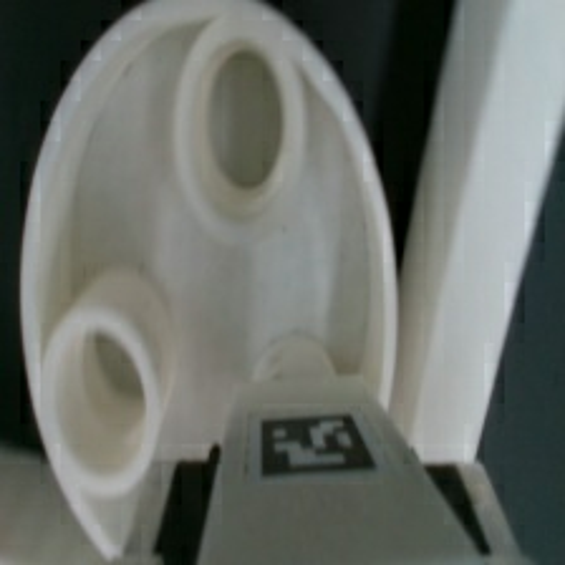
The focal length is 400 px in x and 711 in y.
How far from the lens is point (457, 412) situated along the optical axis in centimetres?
11.3

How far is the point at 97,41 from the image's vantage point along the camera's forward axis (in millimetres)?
120

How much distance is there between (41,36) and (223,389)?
82mm

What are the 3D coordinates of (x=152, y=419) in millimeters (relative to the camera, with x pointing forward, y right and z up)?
(115, -39, -23)

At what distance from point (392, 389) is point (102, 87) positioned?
0.097 meters

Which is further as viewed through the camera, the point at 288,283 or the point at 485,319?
the point at 288,283

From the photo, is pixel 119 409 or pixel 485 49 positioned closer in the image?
pixel 485 49

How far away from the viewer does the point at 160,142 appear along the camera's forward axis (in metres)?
0.122

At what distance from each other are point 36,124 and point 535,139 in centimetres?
14.2

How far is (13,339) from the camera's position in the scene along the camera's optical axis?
136 millimetres

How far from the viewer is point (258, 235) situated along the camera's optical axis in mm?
127

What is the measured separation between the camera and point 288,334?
0.435 feet

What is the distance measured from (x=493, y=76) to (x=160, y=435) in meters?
0.118

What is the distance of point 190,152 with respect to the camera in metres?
0.117

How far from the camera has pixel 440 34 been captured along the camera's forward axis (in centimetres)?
12.3

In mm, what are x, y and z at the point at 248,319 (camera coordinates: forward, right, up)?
(132, -13, -8)

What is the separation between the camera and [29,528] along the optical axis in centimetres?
12.4

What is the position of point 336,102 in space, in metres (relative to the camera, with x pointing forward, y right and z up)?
(0.108, 0.014, 0.027)

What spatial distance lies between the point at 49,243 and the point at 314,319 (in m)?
0.080

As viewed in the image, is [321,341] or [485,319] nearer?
[485,319]
